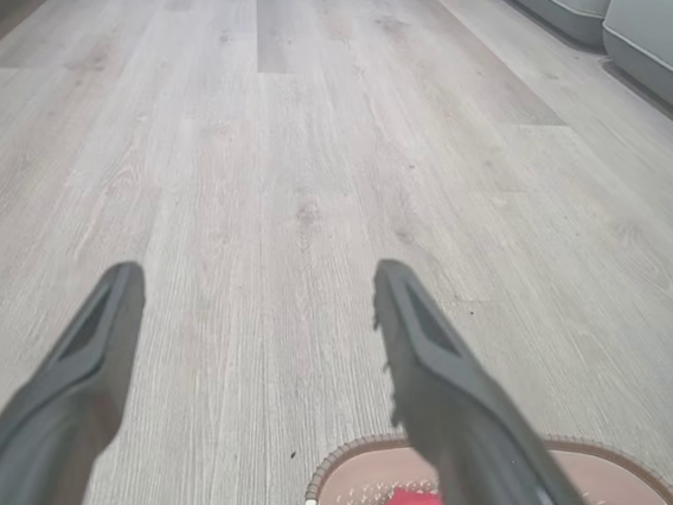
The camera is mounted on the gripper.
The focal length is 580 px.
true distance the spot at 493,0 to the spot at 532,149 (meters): 1.39
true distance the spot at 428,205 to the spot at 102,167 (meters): 0.64
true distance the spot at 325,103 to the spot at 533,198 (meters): 0.57
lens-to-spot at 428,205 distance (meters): 1.11
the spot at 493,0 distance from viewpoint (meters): 2.42
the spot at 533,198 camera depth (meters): 1.16
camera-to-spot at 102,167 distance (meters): 1.11
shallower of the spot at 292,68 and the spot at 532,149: spot at 532,149
